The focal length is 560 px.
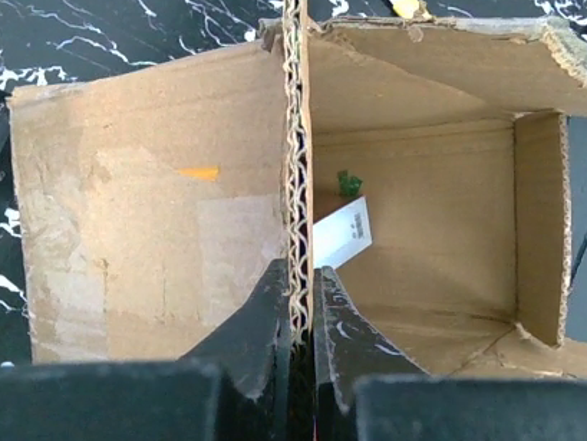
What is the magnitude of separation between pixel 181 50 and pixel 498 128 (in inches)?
11.79

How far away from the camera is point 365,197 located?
427 millimetres

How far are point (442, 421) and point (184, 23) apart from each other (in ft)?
1.746

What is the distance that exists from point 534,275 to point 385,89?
0.565 feet

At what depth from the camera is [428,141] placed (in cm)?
38.8

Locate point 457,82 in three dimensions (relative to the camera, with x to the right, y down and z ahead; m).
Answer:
(0.070, -0.059, 0.236)

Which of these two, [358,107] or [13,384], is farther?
[358,107]

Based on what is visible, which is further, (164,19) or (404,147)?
(164,19)

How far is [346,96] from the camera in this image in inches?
10.85

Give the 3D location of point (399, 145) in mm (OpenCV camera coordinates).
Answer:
(77, -54, 404)

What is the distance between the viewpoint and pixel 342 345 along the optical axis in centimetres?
8.6

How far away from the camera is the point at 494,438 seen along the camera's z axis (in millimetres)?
33

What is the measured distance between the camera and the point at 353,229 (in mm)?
413

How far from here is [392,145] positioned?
407mm

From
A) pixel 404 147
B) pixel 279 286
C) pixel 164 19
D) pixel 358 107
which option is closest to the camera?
pixel 279 286

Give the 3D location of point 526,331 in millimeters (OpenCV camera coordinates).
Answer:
(151, 72, 359)

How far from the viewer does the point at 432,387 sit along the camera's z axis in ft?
0.114

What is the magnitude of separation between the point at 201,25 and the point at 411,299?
31.2 cm

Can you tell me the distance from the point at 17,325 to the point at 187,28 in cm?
30.1

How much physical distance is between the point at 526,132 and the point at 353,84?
0.481 ft

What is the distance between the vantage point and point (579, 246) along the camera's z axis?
50.2cm

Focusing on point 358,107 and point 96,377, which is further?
point 358,107

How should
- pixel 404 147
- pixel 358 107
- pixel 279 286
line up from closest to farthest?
pixel 279 286 < pixel 358 107 < pixel 404 147
